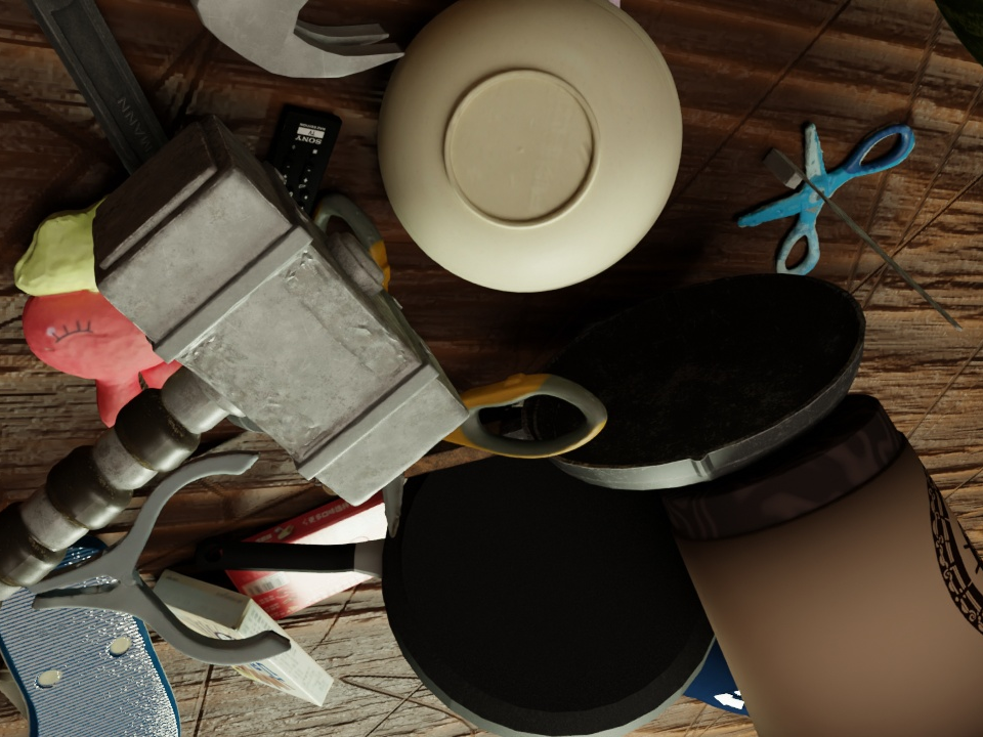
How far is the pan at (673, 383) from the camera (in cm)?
59.0
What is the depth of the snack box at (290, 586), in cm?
70.0
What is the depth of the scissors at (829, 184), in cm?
63.9
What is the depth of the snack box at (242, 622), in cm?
69.2
